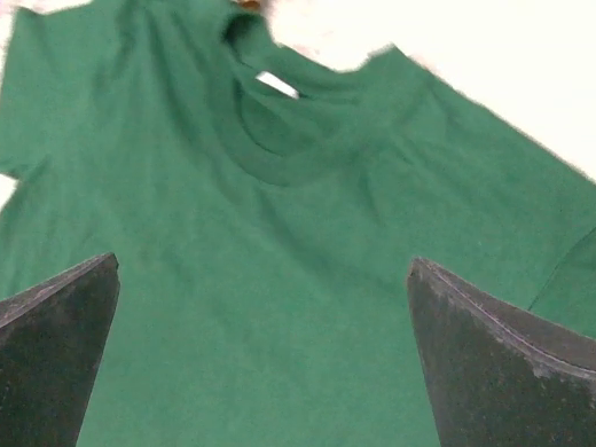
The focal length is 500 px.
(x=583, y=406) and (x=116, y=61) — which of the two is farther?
(x=116, y=61)

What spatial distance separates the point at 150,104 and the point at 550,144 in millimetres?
315

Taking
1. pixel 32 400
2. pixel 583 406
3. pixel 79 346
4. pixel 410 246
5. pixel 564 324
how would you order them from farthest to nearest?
pixel 410 246 > pixel 564 324 > pixel 79 346 > pixel 32 400 > pixel 583 406

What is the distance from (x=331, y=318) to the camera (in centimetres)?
32.4

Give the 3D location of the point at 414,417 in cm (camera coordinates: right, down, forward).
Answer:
(6.6, 11.1, 29.1)

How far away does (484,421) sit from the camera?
96 millimetres

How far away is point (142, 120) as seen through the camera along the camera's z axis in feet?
1.418

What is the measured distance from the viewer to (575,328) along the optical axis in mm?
268

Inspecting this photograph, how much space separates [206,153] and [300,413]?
0.673ft

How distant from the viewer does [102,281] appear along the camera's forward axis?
136mm

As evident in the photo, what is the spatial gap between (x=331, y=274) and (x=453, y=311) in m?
0.218

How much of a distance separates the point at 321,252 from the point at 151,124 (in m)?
0.201

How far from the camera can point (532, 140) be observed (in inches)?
11.41

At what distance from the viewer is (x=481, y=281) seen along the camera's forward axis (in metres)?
0.291

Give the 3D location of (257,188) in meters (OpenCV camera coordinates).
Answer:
(-0.030, -0.026, 0.365)

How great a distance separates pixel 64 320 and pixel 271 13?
13.47 inches

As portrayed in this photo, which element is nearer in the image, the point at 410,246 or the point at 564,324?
the point at 564,324

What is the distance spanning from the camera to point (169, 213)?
40.0 centimetres

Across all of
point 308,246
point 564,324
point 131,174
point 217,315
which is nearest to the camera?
point 564,324

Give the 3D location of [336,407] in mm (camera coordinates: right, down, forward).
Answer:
(23, 113, 312)

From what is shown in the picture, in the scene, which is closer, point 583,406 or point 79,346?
point 583,406

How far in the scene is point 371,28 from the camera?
352mm

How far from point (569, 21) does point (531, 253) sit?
0.142m
